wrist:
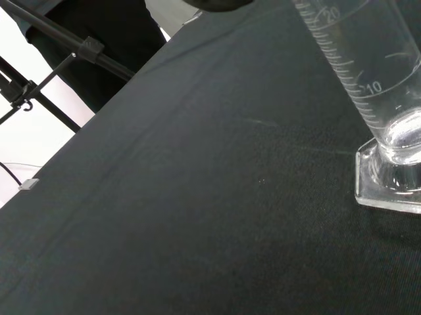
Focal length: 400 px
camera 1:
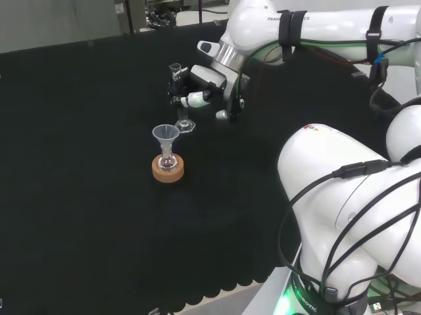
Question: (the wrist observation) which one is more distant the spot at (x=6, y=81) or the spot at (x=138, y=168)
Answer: the spot at (x=6, y=81)

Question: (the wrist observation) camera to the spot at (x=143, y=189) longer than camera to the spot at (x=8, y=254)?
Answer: no

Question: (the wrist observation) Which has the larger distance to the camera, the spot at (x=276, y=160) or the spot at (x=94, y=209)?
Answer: the spot at (x=94, y=209)

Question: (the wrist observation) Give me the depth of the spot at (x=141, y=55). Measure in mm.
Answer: 1270 millimeters

